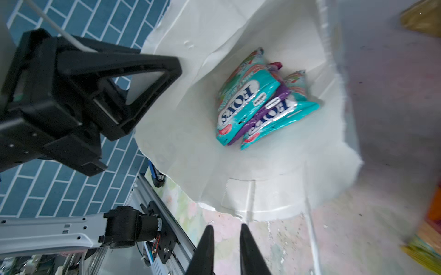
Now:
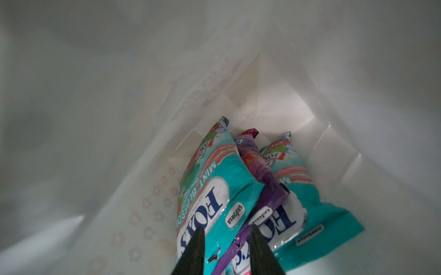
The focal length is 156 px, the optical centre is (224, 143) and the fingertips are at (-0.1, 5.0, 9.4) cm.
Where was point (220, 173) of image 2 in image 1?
[255, 78]
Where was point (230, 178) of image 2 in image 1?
[261, 80]
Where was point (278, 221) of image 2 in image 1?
[281, 108]
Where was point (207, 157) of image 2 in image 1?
[246, 70]
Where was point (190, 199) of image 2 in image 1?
[231, 94]
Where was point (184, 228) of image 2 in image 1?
[225, 109]
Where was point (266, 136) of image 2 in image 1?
[286, 70]
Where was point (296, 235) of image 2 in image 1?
[287, 113]
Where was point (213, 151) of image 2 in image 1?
[251, 66]
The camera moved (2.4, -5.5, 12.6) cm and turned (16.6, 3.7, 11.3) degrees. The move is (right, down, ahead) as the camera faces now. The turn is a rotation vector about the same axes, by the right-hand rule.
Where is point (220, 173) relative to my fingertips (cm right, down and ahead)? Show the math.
In image 1: (255, 78)
Lens distortion: small, but non-square pixels can throw off triangulation
Depth by eye ≈ 15.2 cm
Right of the camera ≈ -0.4 cm
Down from the camera ≈ 2.7 cm
From the fingertips = (right, down, depth) - fingertips = (-0.4, 2.7, 15.2) - (-0.1, 5.0, 9.4) = (-0.3, -2.3, 5.8) cm
Would the fingertips close on that exact spot? no
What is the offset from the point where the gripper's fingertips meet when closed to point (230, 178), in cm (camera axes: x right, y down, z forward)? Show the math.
In image 1: (261, 80)
Lens distortion: small, but non-square pixels can throw off triangulation
Depth by eye ≈ 14.5 cm
Right of the camera ≈ 0.6 cm
Down from the camera ≈ 3.0 cm
From the fingertips = (right, down, depth) - fingertips = (0.6, 3.0, 14.5) - (-0.1, 5.0, 9.4) = (0.7, -2.0, 5.1) cm
Would the fingertips close on that exact spot? no
